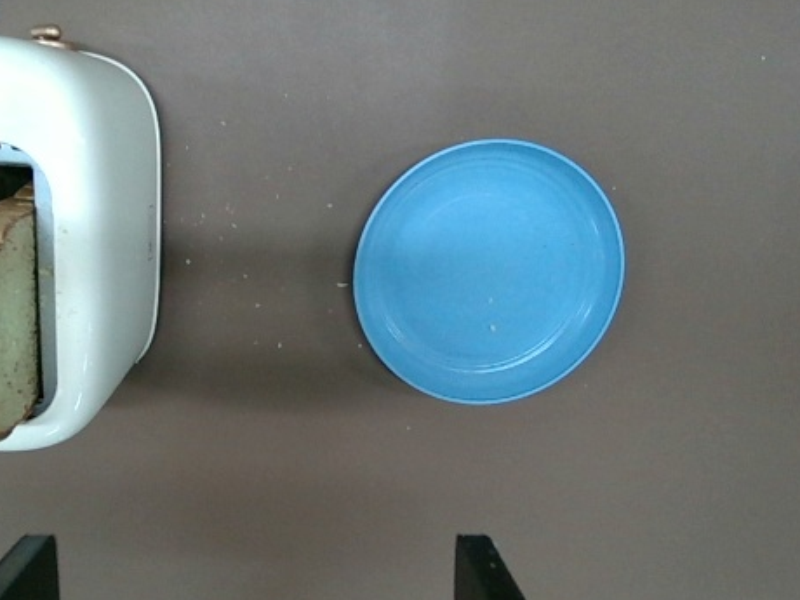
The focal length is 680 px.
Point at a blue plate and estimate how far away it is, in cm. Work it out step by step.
Location: (493, 272)
Edge pixels: (390, 370), (587, 173)
Size in pixels = sqrt((587 - 390)**2 + (370 - 173)**2) = 279 px
True size ~ 20.0 cm
Distance = focal length * true size / size in pixels = 680 * 20.0 / 279 = 48.7 cm
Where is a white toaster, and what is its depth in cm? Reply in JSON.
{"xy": [94, 148], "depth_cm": 34.3}
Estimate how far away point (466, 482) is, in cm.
56.0
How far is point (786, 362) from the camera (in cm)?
53.4
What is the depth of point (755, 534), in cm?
57.3
